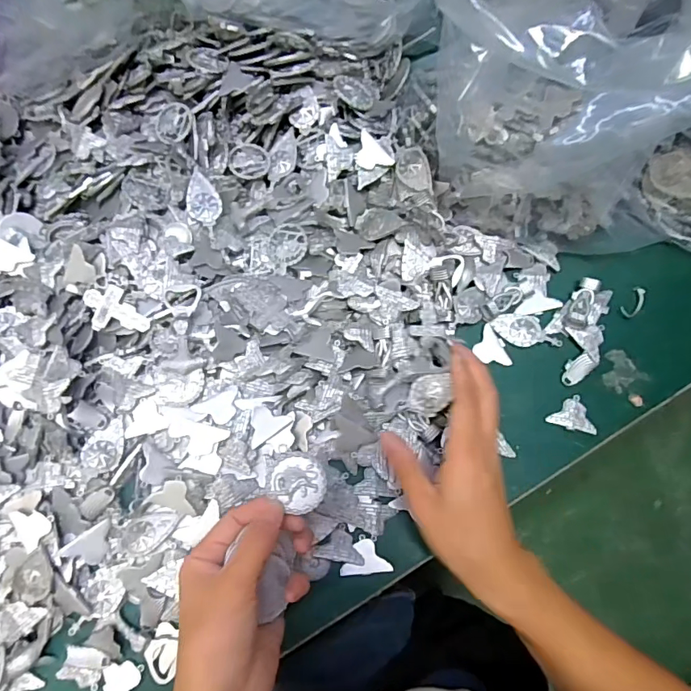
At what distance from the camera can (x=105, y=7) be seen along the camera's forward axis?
44.9 cm

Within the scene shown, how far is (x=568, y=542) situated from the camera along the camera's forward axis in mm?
975

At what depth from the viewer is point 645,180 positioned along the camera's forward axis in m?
0.398

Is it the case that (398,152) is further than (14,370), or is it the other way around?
(398,152)

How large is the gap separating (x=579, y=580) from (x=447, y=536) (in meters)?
0.864

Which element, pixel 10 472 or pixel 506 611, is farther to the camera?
pixel 10 472

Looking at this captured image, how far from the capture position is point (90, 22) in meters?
0.442

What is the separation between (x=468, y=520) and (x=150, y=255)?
0.297 metres

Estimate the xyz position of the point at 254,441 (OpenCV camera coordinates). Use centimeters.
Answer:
(-6.7, 7.1, 34.6)

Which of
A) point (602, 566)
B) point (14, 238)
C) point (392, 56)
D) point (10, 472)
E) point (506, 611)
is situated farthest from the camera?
point (602, 566)

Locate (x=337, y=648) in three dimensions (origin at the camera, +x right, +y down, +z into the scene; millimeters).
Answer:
(-7, 272, 408)

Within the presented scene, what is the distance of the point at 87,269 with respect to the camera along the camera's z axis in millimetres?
360

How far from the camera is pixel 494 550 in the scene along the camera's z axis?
28.1 centimetres

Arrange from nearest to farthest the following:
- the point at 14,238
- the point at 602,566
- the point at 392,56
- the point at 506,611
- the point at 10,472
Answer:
the point at 506,611 → the point at 10,472 → the point at 14,238 → the point at 392,56 → the point at 602,566

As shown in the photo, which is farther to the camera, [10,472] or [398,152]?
[398,152]

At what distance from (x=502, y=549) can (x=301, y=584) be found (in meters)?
0.124

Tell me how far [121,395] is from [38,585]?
0.138 metres

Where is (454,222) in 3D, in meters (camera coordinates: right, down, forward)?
(0.092, -0.103, 0.422)

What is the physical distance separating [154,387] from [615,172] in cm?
38.5

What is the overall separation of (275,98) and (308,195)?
8.6cm

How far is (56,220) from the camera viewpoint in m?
0.396

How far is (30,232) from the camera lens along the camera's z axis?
0.394m

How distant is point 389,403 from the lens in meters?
0.354
